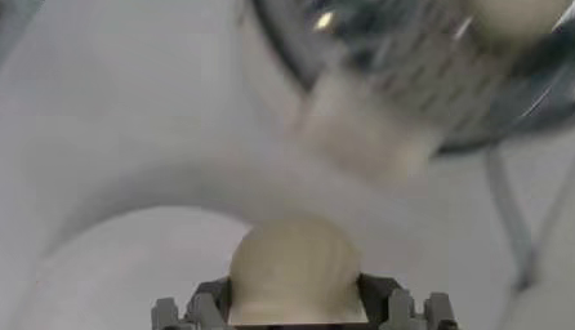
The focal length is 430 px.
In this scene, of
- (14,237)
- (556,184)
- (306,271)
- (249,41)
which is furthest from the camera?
(556,184)

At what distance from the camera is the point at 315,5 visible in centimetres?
30.4

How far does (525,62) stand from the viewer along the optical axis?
1.065 ft

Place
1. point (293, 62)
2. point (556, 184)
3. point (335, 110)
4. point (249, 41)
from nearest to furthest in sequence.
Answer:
point (335, 110)
point (293, 62)
point (249, 41)
point (556, 184)

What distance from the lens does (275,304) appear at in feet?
0.732

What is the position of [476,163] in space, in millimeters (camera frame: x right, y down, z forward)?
(221, -2, 498)

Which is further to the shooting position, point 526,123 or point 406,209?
point 406,209

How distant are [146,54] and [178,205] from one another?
15.4 cm

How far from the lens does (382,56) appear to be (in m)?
0.310

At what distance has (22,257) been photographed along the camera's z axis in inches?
15.40

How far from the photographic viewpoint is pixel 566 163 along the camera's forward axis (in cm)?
52.3

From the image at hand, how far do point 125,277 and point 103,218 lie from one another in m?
0.061

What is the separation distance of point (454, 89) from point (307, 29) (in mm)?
117

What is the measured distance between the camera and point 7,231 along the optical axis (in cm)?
39.1

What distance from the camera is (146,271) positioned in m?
0.406

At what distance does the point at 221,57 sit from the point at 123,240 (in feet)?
0.680

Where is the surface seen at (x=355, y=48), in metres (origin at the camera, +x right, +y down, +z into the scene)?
(0.048, -0.082, 0.307)

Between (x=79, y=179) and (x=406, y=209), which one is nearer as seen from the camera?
(x=79, y=179)

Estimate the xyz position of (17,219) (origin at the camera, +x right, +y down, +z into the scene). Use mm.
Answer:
(-254, 51, 393)

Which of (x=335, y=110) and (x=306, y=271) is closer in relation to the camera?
(x=306, y=271)

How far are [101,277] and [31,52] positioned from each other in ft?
0.737

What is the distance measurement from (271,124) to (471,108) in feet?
0.670

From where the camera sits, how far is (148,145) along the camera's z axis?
0.424 meters
